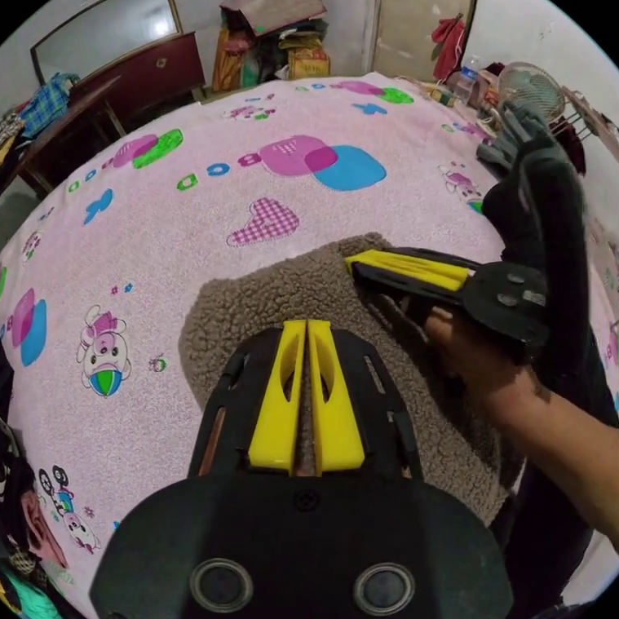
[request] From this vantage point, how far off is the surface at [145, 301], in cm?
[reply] Roughly 25.4 cm.
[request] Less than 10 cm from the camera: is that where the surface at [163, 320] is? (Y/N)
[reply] N.
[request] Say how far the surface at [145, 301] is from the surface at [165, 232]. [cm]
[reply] Roughly 10.9 cm.
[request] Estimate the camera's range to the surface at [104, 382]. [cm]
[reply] Roughly 21.6 cm.
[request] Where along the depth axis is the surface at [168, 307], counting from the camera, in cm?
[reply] Roughly 25.2 cm.
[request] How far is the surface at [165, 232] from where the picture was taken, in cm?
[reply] Roughly 28.9 cm.
